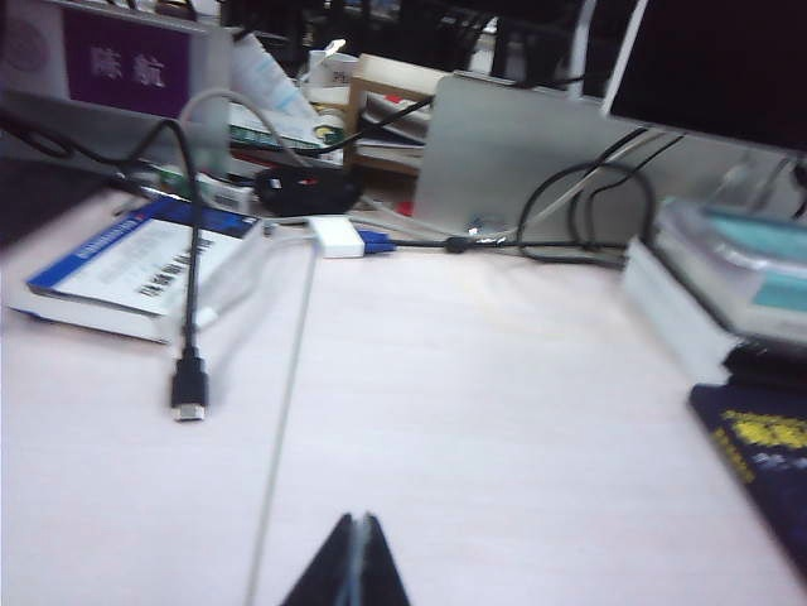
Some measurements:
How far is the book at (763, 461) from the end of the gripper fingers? 357 mm
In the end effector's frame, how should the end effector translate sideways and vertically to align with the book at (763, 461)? right 227 mm / down 182 mm
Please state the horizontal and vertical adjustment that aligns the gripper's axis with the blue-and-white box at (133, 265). left 197 mm / down 98 mm
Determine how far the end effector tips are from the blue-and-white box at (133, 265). 381 mm
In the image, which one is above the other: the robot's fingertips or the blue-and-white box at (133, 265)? the blue-and-white box at (133, 265)
